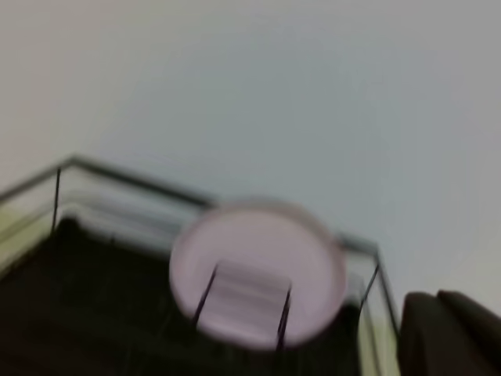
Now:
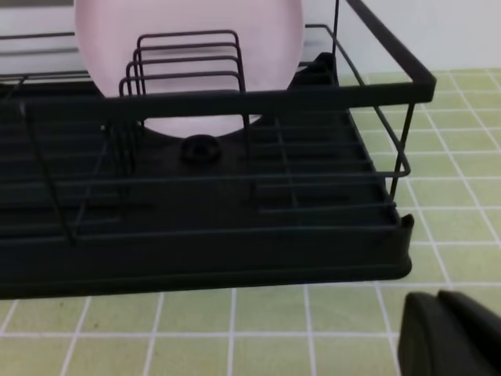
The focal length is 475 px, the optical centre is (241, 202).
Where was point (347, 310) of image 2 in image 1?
out of view
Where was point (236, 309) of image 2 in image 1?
out of view
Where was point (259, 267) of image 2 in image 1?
out of view
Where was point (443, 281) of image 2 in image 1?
out of view
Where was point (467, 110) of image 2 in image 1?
out of view
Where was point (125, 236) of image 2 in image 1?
out of view
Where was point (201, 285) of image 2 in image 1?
out of view
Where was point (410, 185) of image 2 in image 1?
out of view
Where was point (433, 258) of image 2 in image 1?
out of view
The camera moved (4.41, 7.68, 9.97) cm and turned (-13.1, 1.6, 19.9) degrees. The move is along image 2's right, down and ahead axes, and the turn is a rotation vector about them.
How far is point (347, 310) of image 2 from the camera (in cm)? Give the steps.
In image 1: out of view, so can't triangulate
Estimated depth ≈ 31.3 cm
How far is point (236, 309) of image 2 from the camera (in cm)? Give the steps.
In image 1: out of view, so can't triangulate
Estimated depth ≈ 31.4 cm
